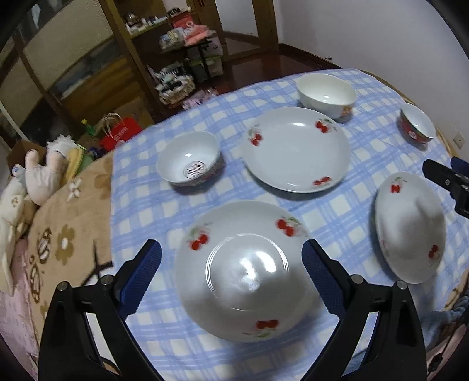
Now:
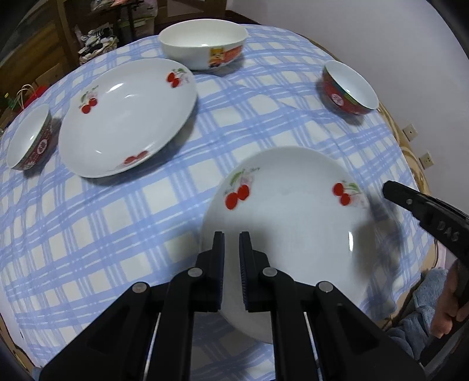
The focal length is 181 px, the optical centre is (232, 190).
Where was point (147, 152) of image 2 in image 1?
[329, 178]
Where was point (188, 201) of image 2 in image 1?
[356, 207]
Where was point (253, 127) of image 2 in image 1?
[377, 160]
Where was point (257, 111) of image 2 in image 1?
[376, 150]
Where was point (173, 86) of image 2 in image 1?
[323, 131]
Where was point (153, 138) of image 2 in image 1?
[327, 169]
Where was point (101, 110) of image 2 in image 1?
[270, 144]
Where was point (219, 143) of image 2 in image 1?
[364, 171]
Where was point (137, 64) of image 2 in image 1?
[288, 110]
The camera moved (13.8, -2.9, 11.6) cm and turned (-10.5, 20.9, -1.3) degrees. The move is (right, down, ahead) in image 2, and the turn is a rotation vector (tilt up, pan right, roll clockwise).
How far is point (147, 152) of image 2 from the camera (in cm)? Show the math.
Same point in image 1: (329, 178)
Lens distortion: too large to triangulate
Depth by eye ≈ 16.5 cm
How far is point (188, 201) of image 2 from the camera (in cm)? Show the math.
Same point in image 1: (356, 207)
Lens distortion: too large to triangulate
Depth by eye ≈ 16.8 cm
